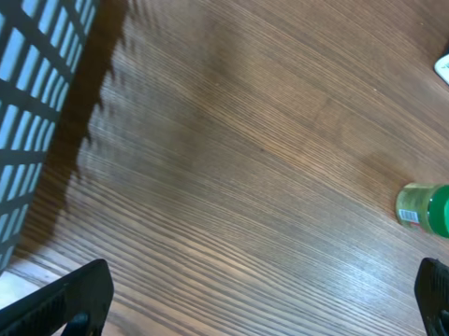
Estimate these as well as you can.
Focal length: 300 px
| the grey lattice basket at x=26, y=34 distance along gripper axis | 107 mm |
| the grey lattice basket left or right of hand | left |
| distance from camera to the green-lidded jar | 351 mm |
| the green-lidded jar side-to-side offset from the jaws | right by 203 mm |
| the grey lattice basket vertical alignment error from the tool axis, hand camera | up by 66 mm |
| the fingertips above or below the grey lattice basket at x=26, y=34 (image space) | below |
